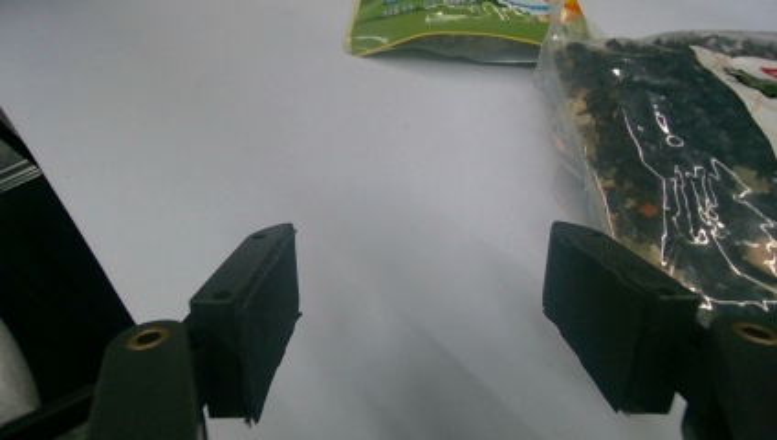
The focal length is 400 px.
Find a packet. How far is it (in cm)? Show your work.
Pixel: (486, 32)
Opposite edges: (350, 32), (545, 32)
Apparent size = 545 - 350 = 195 px
Actual size ≈ 11.0 cm
Distance = focal length × actual size / apparent size = 400 × 11.0 / 195 = 22.6 cm
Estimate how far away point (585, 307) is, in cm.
8.2
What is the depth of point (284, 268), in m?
0.09
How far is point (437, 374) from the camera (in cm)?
13.0
